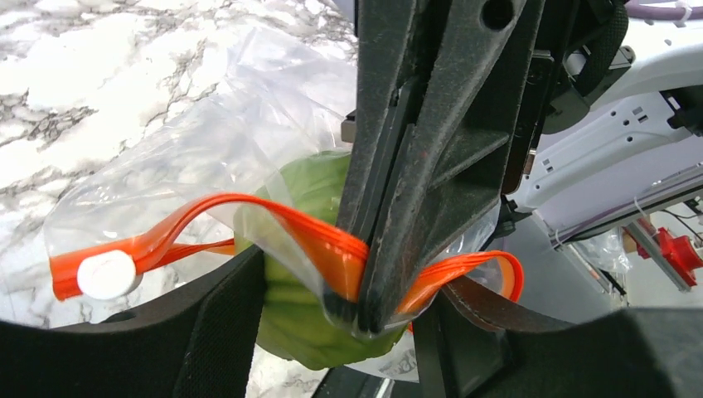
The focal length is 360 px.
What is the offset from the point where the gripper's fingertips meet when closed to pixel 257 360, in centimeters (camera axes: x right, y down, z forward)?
(-9.1, 13.9, 21.0)

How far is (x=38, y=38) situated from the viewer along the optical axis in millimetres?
379

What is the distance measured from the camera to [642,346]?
0.111 ft

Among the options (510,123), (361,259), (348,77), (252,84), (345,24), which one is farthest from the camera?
(345,24)

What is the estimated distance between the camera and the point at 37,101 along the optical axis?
0.351m

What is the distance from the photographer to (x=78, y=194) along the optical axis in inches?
12.81

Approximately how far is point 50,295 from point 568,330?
14.83 inches

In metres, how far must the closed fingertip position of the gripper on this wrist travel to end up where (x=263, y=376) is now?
0.270

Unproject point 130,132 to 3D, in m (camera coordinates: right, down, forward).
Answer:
(-0.246, -0.078, 0.390)

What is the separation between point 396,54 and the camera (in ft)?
0.301

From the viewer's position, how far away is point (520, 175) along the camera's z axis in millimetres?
129

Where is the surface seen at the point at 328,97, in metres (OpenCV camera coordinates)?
(-0.043, -0.175, 0.593)

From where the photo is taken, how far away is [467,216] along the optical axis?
4.58 inches

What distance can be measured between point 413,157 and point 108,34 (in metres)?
0.503

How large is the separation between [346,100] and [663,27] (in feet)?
1.450

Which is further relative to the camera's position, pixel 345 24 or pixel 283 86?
pixel 345 24

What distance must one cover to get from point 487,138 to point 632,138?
37.1 cm

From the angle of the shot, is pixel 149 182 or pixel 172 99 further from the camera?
pixel 172 99

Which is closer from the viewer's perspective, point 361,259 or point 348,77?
point 361,259

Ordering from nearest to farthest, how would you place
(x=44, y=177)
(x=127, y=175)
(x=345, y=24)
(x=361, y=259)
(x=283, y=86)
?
(x=361, y=259) → (x=44, y=177) → (x=127, y=175) → (x=283, y=86) → (x=345, y=24)

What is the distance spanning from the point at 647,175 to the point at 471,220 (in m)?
0.759

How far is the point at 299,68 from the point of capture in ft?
1.936

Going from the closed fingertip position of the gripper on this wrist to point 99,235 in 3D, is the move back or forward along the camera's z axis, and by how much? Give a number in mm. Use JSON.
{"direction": "forward", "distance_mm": 173}

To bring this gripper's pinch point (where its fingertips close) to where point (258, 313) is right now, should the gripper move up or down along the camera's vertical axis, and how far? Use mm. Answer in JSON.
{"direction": "down", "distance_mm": 21}

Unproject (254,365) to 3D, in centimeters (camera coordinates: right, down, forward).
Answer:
(-9.9, 16.1, 35.6)

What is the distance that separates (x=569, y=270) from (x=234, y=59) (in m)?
0.818

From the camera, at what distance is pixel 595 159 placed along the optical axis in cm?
40.8
